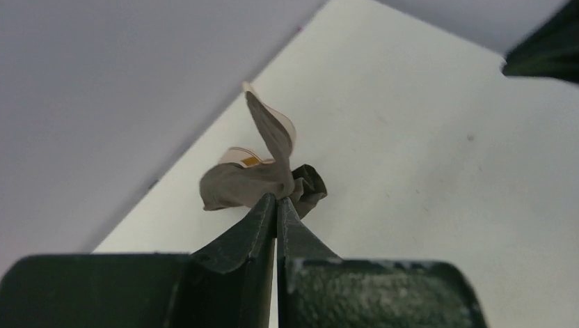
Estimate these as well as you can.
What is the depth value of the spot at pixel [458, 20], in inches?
Around 23.3 inches.
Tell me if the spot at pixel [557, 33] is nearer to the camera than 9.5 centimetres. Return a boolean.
False
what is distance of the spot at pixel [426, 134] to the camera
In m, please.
Around 0.512 metres.
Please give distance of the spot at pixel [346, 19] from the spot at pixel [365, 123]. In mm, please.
Around 251 millimetres.
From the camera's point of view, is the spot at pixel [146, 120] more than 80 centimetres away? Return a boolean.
False
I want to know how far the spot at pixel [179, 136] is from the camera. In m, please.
Around 0.517 metres.
